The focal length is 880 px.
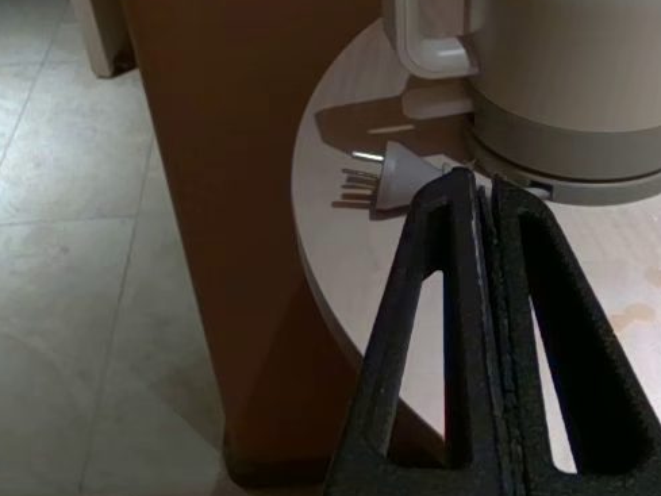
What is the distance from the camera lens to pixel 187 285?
153.4cm

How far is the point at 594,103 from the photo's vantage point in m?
0.438

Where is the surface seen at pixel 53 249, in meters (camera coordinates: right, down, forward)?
(-0.490, 0.003, 1.632)

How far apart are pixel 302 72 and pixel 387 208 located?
38.2cm

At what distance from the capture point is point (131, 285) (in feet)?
5.062

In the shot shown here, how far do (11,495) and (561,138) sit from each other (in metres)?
1.052

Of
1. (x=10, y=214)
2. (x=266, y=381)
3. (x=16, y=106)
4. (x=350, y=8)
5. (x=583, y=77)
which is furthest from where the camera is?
(x=16, y=106)

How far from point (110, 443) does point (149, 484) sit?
0.319 feet

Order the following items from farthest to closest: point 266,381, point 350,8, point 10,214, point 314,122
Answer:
point 10,214 → point 266,381 → point 350,8 → point 314,122

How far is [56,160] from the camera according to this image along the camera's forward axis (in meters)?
1.837

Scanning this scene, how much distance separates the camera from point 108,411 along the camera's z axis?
53.02 inches

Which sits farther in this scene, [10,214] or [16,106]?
[16,106]

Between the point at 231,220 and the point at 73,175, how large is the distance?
37.51 inches

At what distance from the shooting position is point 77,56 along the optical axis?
2.169m

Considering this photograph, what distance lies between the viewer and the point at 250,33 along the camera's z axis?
80.0cm

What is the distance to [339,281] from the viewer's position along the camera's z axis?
0.440 metres

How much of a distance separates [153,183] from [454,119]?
130.0cm

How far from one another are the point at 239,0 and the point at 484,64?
37.6 centimetres

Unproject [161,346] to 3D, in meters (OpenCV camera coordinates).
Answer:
(-0.263, 0.157, 1.436)

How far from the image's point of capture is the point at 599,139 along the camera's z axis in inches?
17.74

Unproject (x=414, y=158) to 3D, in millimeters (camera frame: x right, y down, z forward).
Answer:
(46, -47, 469)

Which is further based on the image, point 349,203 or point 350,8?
point 350,8
